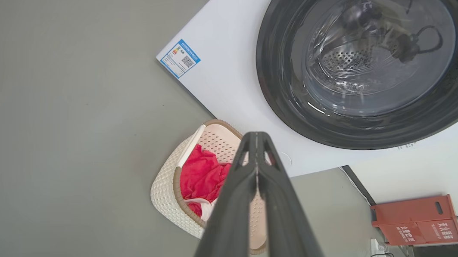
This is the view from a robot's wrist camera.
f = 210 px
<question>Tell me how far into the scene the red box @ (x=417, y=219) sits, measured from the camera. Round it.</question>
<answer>5 ft</answer>
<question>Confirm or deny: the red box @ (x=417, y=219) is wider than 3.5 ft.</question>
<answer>no</answer>
